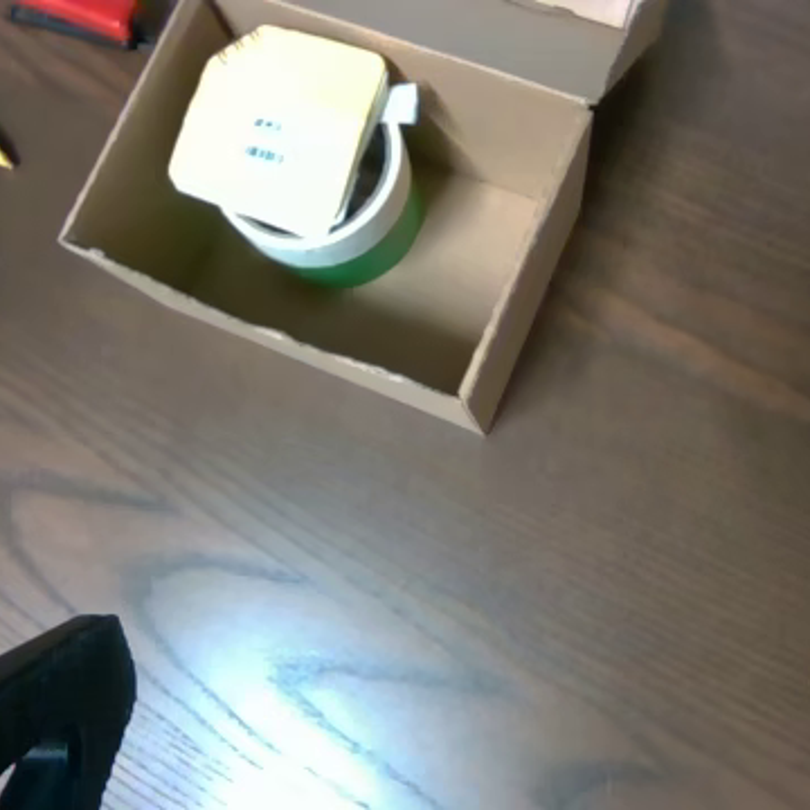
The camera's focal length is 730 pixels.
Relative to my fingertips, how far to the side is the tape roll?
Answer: 6.3 cm left
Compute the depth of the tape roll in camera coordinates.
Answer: 33.9 cm
